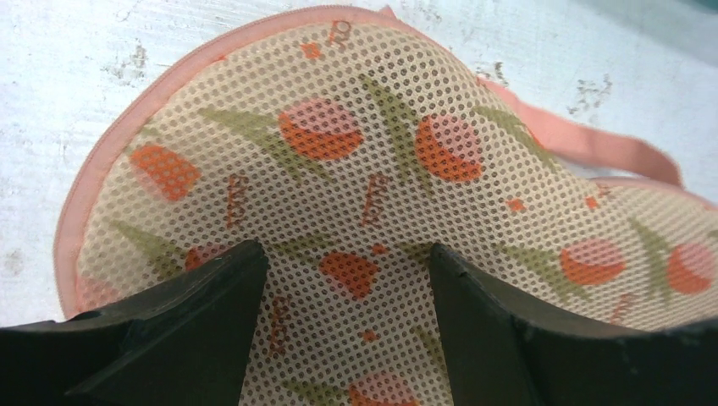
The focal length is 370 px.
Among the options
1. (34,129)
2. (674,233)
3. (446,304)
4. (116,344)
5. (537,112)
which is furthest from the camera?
(537,112)

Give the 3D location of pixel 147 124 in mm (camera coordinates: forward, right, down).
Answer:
(136, -78, -31)

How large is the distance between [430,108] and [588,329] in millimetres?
103

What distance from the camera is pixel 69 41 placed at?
14.3 centimetres

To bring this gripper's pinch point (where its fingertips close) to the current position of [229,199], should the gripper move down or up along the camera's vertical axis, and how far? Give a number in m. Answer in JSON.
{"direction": "up", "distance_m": 0.020}

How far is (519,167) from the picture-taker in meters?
0.16

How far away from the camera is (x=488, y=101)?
0.496ft

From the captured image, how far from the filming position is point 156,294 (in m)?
0.09

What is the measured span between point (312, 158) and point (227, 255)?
0.05 meters

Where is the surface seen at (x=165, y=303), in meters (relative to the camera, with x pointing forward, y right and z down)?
(0.084, -0.044, 0.022)

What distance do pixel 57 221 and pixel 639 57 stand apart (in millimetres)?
327

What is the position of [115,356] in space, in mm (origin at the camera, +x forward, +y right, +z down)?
(60, -40, 25)

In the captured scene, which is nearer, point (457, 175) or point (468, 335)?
point (468, 335)

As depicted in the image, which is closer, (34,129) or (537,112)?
(34,129)

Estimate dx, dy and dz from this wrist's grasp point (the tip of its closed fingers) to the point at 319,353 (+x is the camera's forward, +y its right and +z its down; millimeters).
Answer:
(1, -10, 43)

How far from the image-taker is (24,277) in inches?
5.61

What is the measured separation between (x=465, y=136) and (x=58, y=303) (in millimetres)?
178

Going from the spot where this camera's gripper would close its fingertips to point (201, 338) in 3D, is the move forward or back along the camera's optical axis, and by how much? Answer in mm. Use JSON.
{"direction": "back", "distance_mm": 57}

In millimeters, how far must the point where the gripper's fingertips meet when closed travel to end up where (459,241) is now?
49

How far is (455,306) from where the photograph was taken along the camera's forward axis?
10.9cm

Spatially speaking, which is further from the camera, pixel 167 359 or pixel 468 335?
pixel 468 335

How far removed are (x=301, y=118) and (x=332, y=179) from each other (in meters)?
0.03

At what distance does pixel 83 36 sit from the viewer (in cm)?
14.4

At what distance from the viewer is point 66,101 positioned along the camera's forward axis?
144mm

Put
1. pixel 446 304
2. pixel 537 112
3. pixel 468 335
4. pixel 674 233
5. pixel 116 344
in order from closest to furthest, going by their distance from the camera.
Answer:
pixel 116 344 < pixel 468 335 < pixel 446 304 < pixel 674 233 < pixel 537 112

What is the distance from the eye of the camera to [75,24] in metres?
0.14
